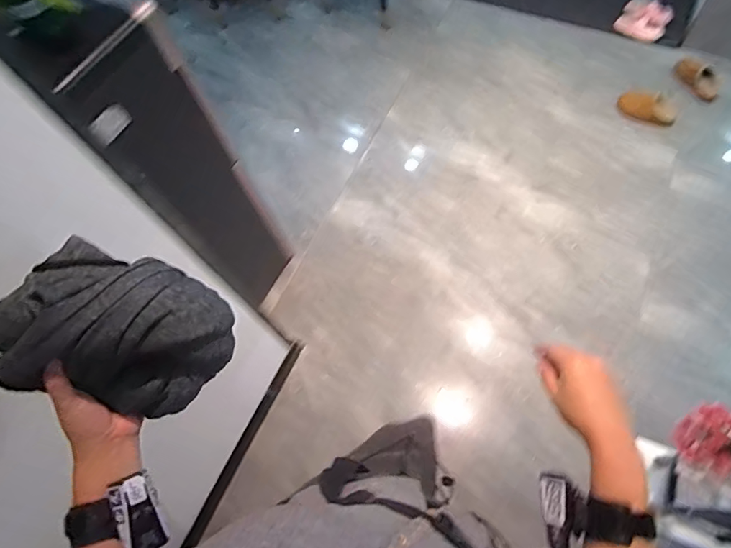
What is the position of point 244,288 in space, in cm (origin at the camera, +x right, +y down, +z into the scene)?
(-39.2, 4.6, 155.4)

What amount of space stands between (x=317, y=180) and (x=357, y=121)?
39.9 centimetres

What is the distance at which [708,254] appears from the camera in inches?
59.62

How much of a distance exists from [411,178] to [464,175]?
8.21 inches

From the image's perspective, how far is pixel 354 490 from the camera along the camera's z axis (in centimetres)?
49.5

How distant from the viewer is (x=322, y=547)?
0.301 metres

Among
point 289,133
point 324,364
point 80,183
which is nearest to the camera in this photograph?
point 80,183

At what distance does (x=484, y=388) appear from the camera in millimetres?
1439

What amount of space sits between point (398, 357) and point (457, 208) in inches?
24.38

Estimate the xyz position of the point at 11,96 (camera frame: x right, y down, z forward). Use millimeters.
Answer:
(-389, -198, 549)

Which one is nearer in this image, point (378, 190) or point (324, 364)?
point (324, 364)

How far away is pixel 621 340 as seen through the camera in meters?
1.420

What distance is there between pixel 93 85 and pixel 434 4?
1897 millimetres

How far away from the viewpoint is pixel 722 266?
1486 millimetres

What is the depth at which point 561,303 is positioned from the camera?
5.030ft

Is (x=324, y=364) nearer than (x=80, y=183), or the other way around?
(x=80, y=183)

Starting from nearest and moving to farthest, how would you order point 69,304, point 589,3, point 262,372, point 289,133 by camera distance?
1. point 69,304
2. point 262,372
3. point 289,133
4. point 589,3

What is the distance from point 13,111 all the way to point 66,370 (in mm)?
324

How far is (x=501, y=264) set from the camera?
1.638 meters

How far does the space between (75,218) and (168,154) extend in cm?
41.9

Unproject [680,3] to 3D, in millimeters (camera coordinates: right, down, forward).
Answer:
(1517, -1301, 2067)

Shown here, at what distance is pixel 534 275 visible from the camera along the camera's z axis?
1.604 m
